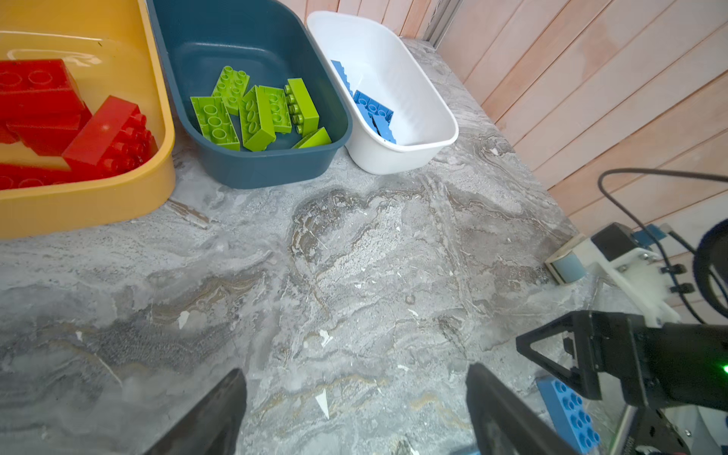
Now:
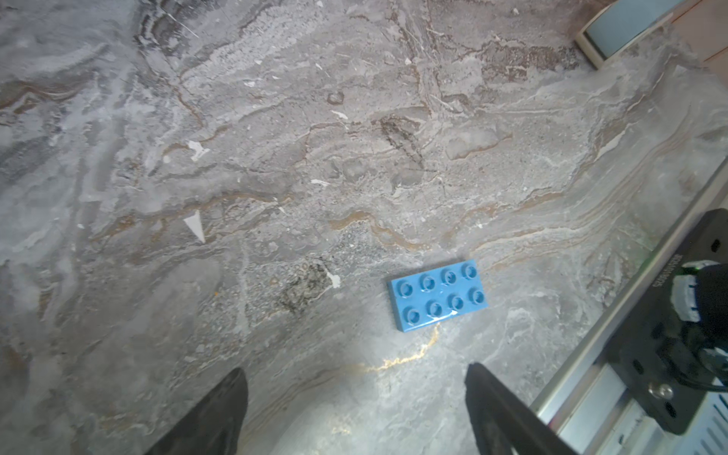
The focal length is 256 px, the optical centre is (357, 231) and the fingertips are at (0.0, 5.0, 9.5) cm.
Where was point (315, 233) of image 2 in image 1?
[401, 412]
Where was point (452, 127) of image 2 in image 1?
[481, 325]
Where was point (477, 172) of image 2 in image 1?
[499, 362]
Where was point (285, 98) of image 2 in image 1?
[380, 298]
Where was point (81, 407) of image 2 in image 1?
out of view
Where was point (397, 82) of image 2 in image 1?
[446, 289]
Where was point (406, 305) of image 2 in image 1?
out of view
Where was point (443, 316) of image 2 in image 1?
out of view
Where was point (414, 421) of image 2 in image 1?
out of view
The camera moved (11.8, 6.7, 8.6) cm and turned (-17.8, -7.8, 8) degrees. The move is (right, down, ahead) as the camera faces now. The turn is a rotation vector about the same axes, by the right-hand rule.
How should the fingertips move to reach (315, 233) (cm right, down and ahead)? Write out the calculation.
In image 1: (401, 412)
Lens distortion: small
With the camera's turn undone = (401, 412) rotated by (17.8, 7.8, -8) degrees = (446, 307)
Shift in x = 446 − 315 = 131 px
Pixels from centre = 446 − 357 = 89 px
Depth = (focal length × move right − pixels from centre × move ahead) / shift = (256 × 11.8 − 89 × 8.6) / 131 = (3020.8 − 765.4) / 131 = 2255.4 / 131 = 17.2 cm
Right of the camera = (x − centre x) × depth / focal length = (315 − 357) × 17.2 / 256 = -2.8 cm
Down from the camera = (y − centre y) × depth / focal length = (233 − 231) × 17.2 / 256 = 0.1 cm
From the fingertips = (right, down, depth) − fingertips = (-2.8, 0.1, 17.2) − (0.0, 5.0, 9.5) = (-2.8, -4.9, 7.7) cm
Between the fingers? no
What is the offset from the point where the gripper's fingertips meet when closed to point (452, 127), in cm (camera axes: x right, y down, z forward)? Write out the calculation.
In image 1: (481, 325)
Lens distortion: small, but non-square pixels can throw off triangulation
Depth by eye ≈ 21.2 cm
Right of the camera ≈ 7.9 cm
Down from the camera ≈ -8.1 cm
From the fingertips = (right, down, depth) − fingertips = (7.9, -8.1, 21.2) − (0.0, 5.0, 9.5) = (7.9, -13.1, 11.7) cm
Between the fingers? no
